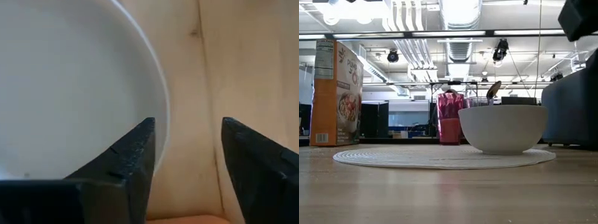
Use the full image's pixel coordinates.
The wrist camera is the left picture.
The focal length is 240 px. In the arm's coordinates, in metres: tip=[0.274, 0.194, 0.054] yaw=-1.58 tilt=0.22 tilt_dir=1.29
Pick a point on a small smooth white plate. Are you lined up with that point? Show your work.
Small smooth white plate: at (33, 68)
Going straight down, the gripper lands at: (205, 95)
Gap right in the image ≈ -0.123 m
Gap up in the image ≈ 0.015 m
Image right, in the arm's axes = (cos(yaw), sin(yaw)) = (cos(-1.58), sin(-1.58)) = (-0.009, -1.000)
Image up, in the arm's axes = (-sin(yaw), cos(yaw)) = (1.000, -0.009)
Move = gap right · image right + gap up · image up = -0.123 · (-0.009, -1.000) + 0.015 · (1.000, -0.009) = (0.016, 0.123) m
Target = tip + move = (0.274, 0.194) + (0.016, 0.123) = (0.290, 0.317) m
Distance to move = √(0.016² + 0.123²) = 0.124 m
Lined up (within 0.02 m)? 0.124 ≥ 0.02, so no
